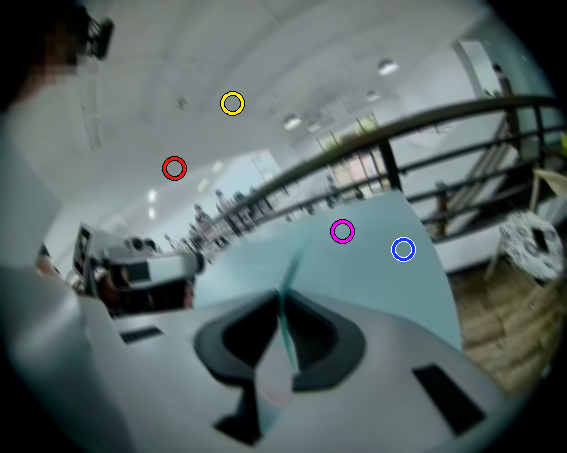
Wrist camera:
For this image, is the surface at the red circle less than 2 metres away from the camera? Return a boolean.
False

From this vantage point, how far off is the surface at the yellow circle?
2.78 metres.

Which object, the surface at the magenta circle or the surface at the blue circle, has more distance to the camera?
The surface at the magenta circle.

